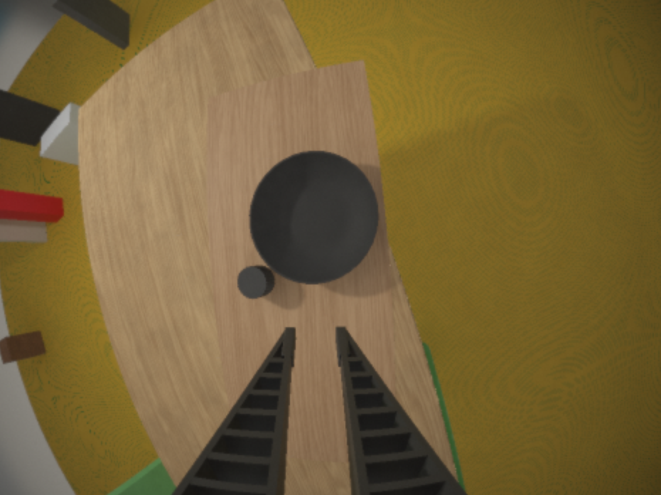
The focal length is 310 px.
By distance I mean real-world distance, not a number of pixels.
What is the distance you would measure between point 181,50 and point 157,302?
20.36 inches

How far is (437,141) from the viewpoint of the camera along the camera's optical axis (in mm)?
1275

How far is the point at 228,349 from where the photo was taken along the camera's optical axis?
463 mm

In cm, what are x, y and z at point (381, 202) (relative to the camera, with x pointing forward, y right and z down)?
(41.2, 7.0, -6.1)

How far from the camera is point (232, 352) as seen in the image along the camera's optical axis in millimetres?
462

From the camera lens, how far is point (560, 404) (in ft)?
3.67

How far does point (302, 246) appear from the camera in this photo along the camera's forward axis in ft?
1.42

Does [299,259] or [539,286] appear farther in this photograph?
[539,286]

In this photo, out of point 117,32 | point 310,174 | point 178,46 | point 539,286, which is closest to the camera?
point 310,174

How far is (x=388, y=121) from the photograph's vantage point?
132.2 centimetres

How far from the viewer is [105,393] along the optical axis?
1758 mm

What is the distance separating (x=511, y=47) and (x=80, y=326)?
3.45m

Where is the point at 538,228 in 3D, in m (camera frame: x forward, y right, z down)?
(1.174, 0.945, -0.082)

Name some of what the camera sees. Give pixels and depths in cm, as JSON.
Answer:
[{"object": "bowl", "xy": [313, 216], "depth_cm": 42.9}, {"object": "cap", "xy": [255, 282], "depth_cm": 41.8}]

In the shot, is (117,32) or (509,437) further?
(117,32)

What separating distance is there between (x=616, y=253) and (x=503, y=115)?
0.90 meters

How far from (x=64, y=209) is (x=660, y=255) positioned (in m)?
4.14

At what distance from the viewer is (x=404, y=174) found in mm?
1309
